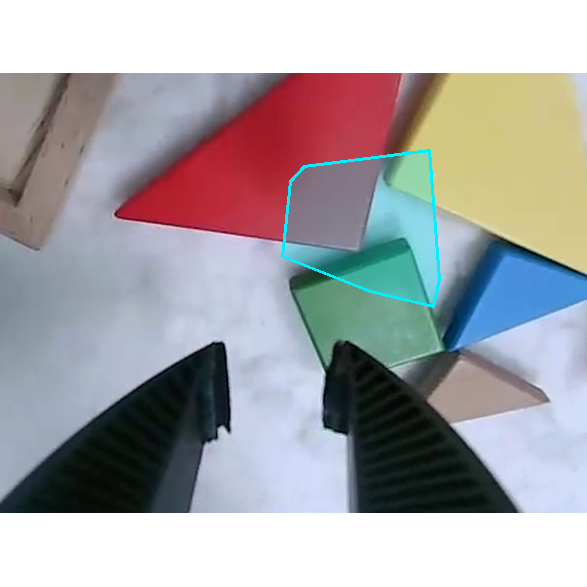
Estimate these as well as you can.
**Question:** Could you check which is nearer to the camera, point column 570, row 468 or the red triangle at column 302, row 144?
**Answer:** the red triangle at column 302, row 144

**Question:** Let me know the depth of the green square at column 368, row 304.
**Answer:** 17.0 centimeters

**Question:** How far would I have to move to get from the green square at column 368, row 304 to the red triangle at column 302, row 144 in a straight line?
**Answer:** 4.9 centimeters

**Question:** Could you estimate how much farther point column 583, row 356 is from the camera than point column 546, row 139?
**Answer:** 3.8 centimeters

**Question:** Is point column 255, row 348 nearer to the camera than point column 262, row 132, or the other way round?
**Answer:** point column 262, row 132

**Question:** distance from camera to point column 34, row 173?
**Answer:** 15.3 centimeters

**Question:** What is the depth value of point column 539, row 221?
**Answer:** 16.2 centimeters

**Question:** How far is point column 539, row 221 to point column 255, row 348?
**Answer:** 8.8 centimeters

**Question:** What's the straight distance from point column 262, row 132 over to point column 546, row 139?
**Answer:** 7.1 centimeters

